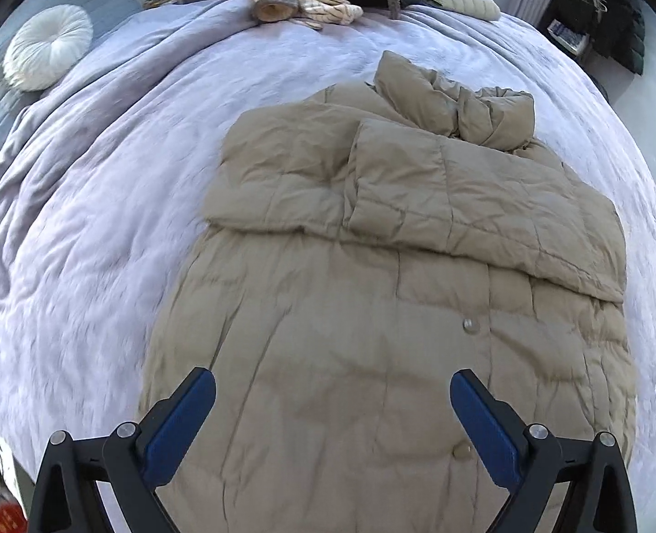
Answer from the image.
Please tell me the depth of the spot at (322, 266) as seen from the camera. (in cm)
Estimated at 23.2 cm.
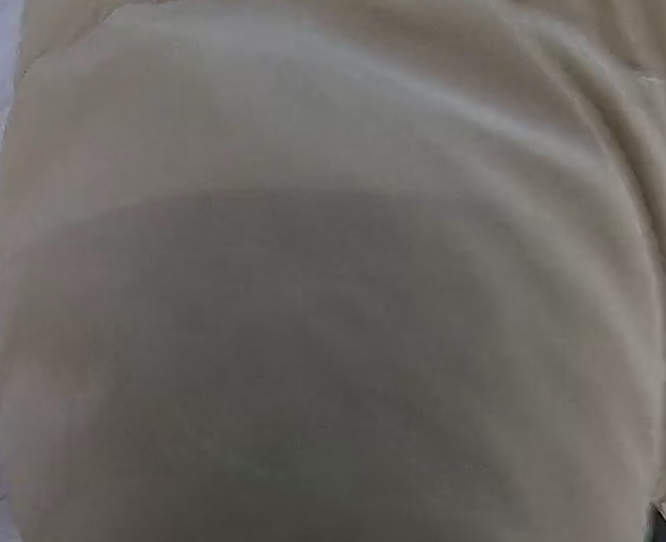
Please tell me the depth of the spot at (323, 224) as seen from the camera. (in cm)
Estimated at 6.2 cm.
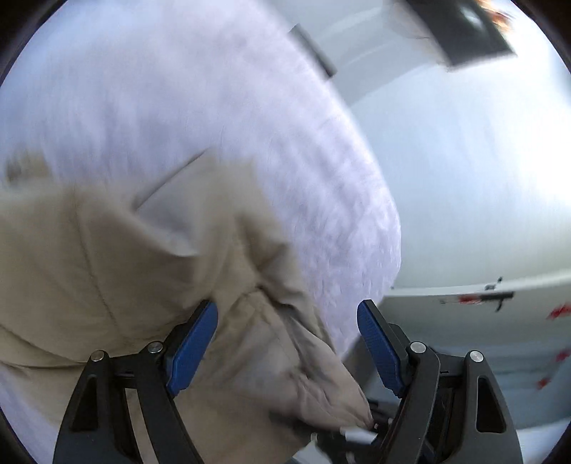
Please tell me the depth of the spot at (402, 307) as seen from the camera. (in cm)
Estimated at 111.4 cm.
